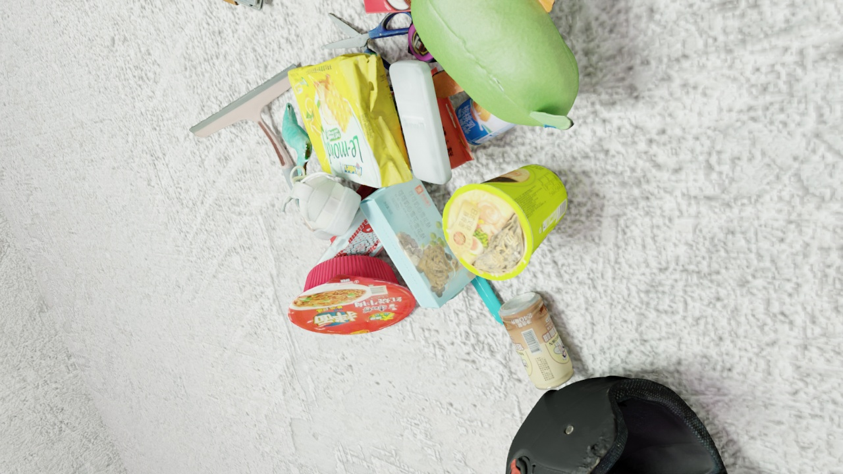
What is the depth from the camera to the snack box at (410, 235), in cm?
80.0
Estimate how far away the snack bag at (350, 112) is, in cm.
77.6
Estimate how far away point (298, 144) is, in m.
0.886
